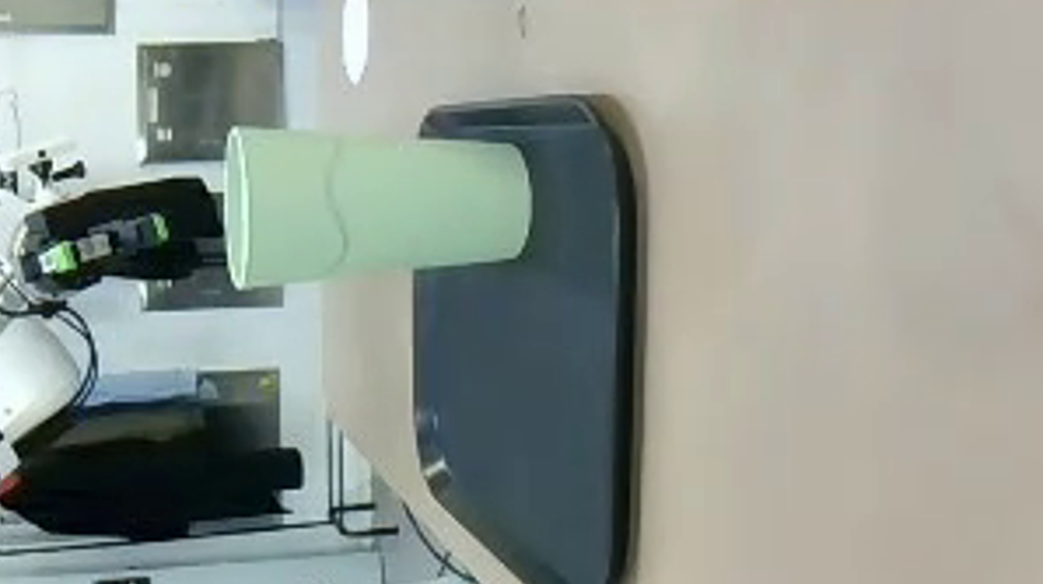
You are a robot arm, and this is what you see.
Q1. For this image, determine the depth of the mint cup at pixel (323, 204).
A1. 64.0 centimetres

Q2. I need the length of the mint cup at pixel (323, 204).
A2. 16.3 centimetres

Q3. In the real world, how wide is the mint cup at pixel (323, 204)?
A3. 6.7 centimetres

